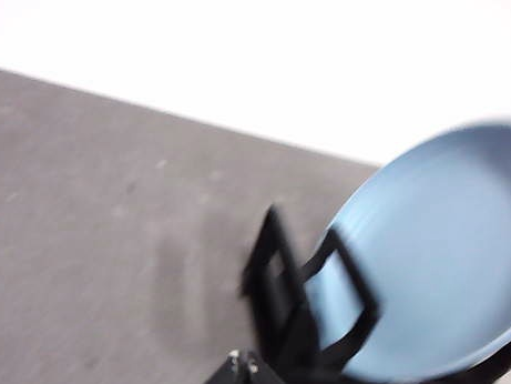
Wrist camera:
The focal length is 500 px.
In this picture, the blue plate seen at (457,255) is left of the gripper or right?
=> right
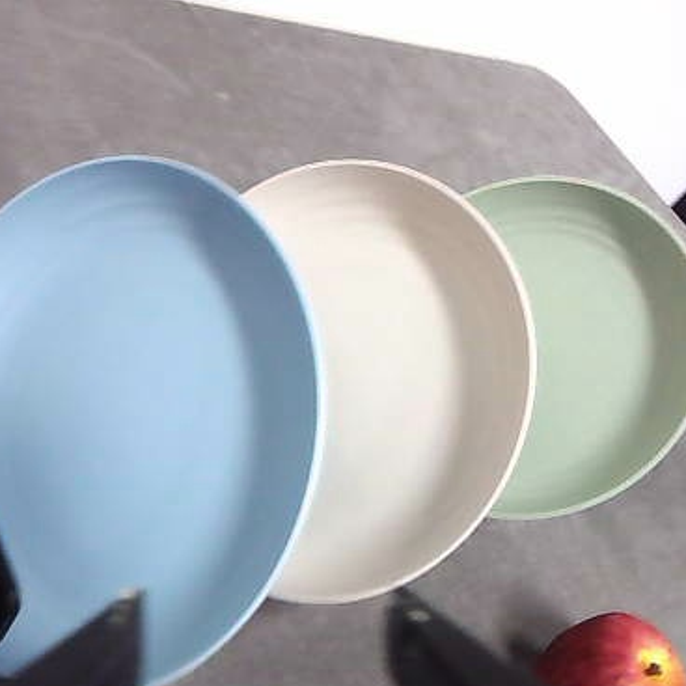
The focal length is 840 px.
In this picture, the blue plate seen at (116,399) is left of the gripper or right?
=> left
